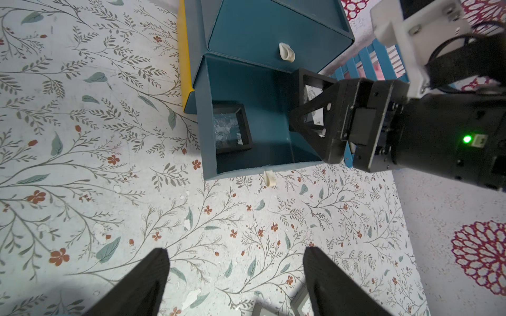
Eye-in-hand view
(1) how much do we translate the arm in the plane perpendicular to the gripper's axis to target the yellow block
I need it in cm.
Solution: Left by 8.7 cm, then up by 4.9 cm.
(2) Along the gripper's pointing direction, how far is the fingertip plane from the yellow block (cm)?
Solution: Around 24.4 cm.
